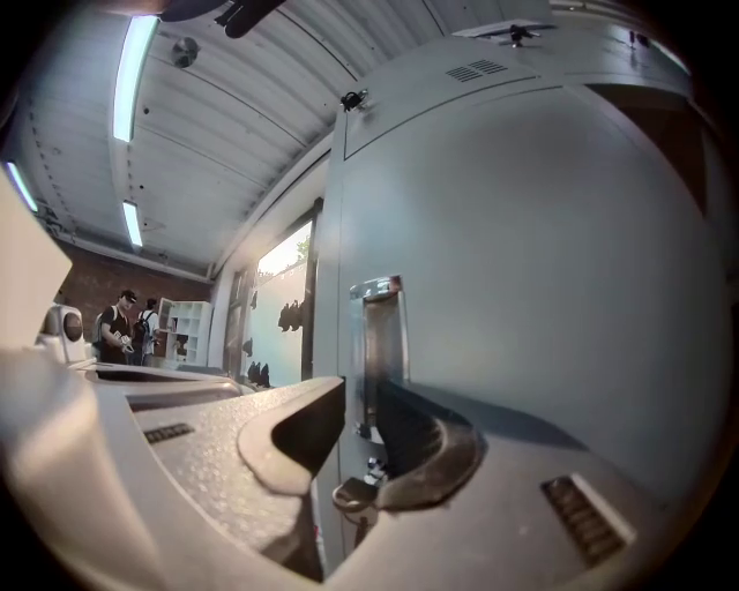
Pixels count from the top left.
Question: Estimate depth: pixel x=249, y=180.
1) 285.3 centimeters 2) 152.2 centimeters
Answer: 2) 152.2 centimeters

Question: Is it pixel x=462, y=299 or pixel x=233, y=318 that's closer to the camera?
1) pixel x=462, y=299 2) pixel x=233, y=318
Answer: 1) pixel x=462, y=299

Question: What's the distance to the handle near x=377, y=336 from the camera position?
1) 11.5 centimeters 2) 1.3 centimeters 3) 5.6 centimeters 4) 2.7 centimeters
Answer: 1) 11.5 centimeters

